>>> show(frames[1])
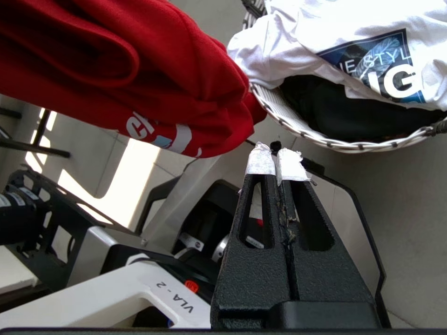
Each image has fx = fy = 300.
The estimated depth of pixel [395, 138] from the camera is 395 mm.
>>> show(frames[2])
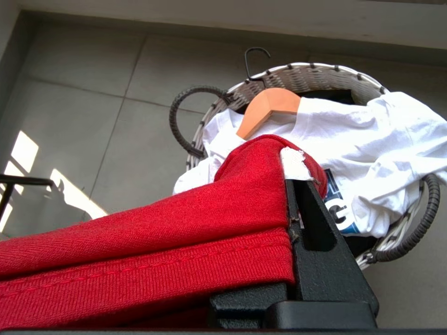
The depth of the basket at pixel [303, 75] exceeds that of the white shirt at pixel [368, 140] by 98 mm.
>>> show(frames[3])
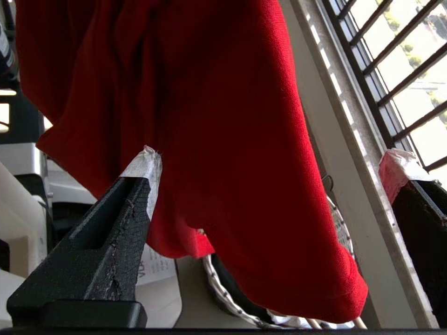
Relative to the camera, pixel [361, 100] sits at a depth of 978 mm.
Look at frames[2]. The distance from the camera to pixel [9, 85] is 1360 mm.
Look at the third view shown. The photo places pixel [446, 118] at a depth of 748 mm.
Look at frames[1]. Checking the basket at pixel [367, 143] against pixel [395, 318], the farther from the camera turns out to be pixel [395, 318].
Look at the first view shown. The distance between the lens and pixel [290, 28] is 455 mm.
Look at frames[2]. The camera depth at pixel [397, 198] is 368 mm.
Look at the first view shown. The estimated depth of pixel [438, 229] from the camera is 606 mm.
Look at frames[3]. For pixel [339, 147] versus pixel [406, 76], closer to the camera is pixel [406, 76].
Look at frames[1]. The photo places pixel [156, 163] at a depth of 1045 mm.
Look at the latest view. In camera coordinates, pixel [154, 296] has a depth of 631 mm.
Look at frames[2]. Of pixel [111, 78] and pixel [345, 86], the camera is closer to pixel [345, 86].
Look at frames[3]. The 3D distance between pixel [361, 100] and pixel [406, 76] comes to 156 mm.
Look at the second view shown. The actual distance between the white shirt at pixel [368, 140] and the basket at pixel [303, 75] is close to 169 mm.
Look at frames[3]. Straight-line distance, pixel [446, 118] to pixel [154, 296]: 846 mm.
